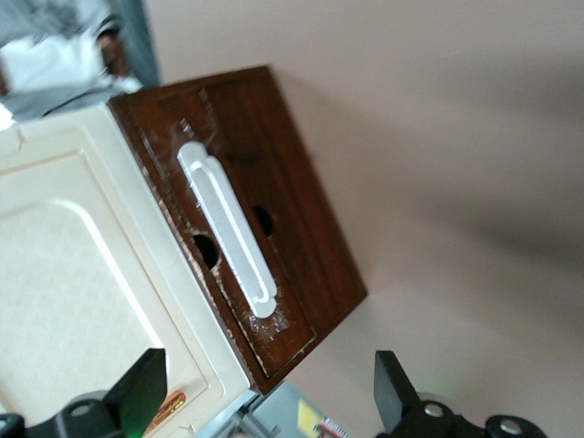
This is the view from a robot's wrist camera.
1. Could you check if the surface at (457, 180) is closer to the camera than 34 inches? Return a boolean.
True
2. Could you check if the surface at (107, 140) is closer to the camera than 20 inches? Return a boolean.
True
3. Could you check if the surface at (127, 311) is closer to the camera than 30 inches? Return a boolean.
True
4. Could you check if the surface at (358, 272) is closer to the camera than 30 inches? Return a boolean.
True
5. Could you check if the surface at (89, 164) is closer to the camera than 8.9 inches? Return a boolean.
False
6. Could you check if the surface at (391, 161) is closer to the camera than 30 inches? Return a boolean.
True
